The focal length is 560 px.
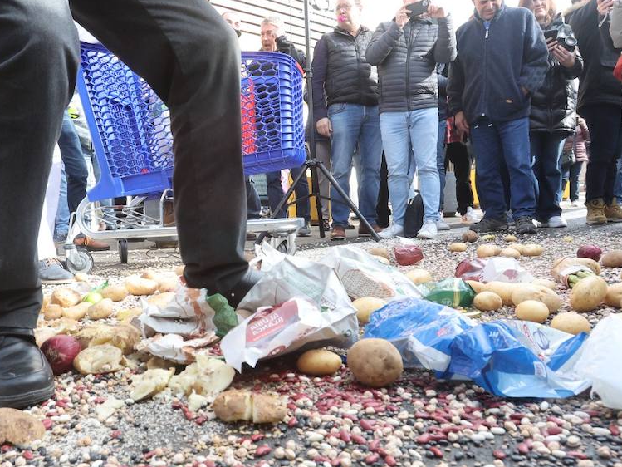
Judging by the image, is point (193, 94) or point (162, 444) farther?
point (193, 94)

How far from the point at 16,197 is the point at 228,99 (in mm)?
572

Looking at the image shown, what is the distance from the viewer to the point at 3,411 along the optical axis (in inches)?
35.4

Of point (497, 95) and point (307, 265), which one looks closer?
point (307, 265)

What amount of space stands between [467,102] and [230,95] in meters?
3.61

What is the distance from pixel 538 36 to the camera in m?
4.63

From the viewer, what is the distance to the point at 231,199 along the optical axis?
4.63ft

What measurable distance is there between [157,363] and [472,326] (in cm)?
69

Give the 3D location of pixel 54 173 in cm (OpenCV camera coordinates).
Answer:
(-153, -36, 317)

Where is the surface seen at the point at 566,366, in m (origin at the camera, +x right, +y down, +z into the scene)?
(0.47, 0.25, 1.14)

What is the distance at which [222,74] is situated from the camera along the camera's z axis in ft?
4.50

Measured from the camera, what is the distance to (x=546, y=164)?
5.09m

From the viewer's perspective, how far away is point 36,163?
1.06 meters

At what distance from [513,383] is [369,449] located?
0.35 metres

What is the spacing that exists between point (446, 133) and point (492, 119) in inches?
79.0

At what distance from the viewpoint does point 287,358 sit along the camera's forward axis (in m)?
1.28

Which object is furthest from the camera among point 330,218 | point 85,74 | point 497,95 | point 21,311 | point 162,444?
point 330,218

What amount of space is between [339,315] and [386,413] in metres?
0.28

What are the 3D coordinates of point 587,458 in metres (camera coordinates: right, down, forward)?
(0.38, 0.32, 0.85)

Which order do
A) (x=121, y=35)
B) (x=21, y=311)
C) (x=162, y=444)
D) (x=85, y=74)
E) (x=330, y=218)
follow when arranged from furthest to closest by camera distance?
(x=330, y=218) → (x=85, y=74) → (x=121, y=35) → (x=21, y=311) → (x=162, y=444)

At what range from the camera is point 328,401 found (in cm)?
106

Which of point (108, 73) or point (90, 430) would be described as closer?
point (90, 430)

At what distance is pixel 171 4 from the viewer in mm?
1319
